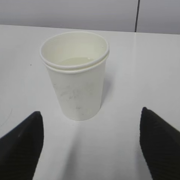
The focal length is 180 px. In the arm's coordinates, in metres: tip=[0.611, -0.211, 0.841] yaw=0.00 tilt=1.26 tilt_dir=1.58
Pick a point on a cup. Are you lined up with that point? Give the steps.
Cup: at (75, 86)
Going straight down, the gripper lands at: (94, 175)
Gap right in the image ≈ -0.015 m
Gap up in the image ≈ 0.060 m
Image right, in the arm's axes = (cos(yaw), sin(yaw)) = (cos(0.00), sin(0.00)) = (1.000, 0.000)
Image up, in the arm's axes = (-sin(yaw), cos(yaw)) = (0.000, 1.000)
Move = gap right × image right + gap up × image up = -0.015 × (1.000, 0.000) + 0.060 × (0.000, 1.000) = (-0.015, 0.060) m
New position = tip + move = (0.611, -0.211) + (-0.015, 0.060) = (0.596, -0.151) m
Length of the move = √((-0.015)² + 0.060²) = 0.062 m
Lined up (within 0.02 m)? 0.062 ≥ 0.02, so no
